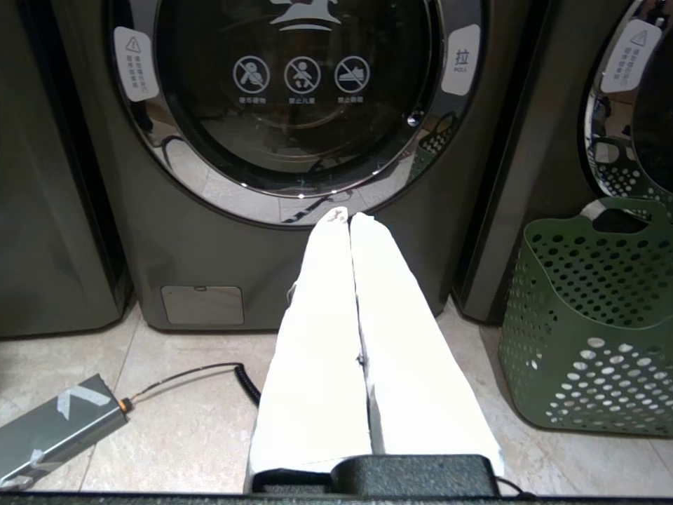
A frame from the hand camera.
<question>Find the depth of the spot at <259, 191>. Use inches. Round it.</question>
<answer>Depth: 30 inches.</answer>
<question>Give the depth of the spot at <239, 111> relative to the camera. Use inches. Round it.</question>
<answer>27 inches, roughly.</answer>
<question>Estimate the distance between the camera and the spot at <663, 267>. Use inches. Round it.</question>
<answer>36 inches or so.</answer>
